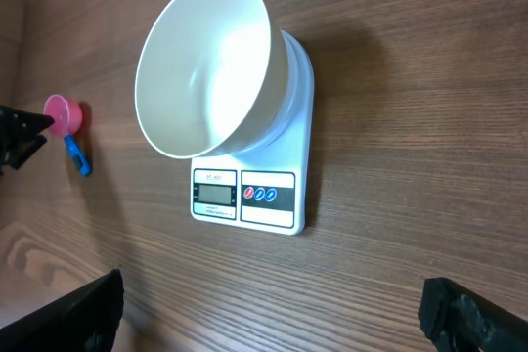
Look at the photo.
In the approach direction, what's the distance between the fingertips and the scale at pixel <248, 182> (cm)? 23.4
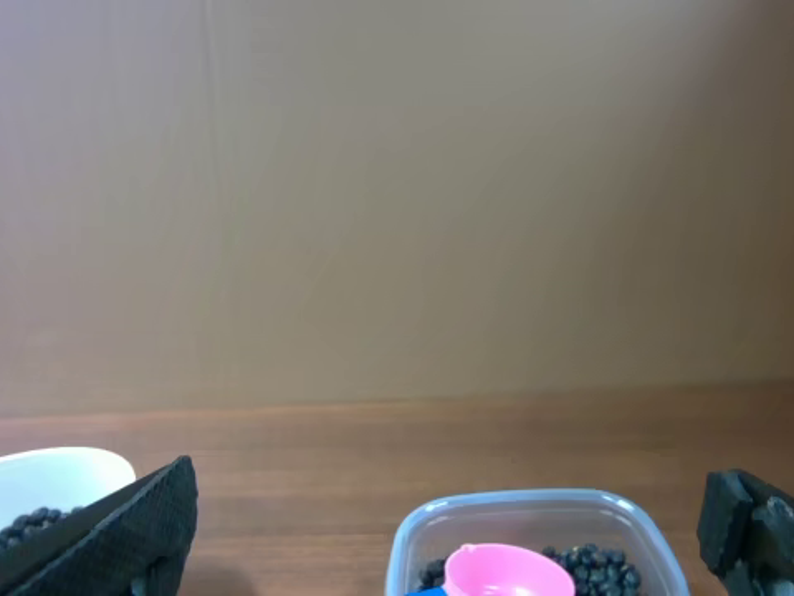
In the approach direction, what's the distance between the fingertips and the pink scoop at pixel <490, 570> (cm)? 15.2
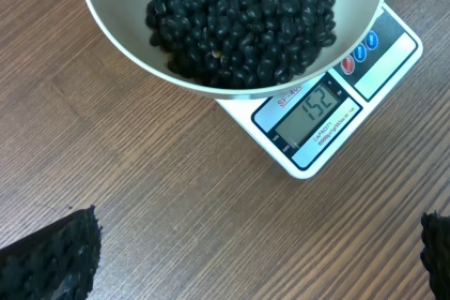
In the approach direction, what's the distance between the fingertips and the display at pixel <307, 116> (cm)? 15.7
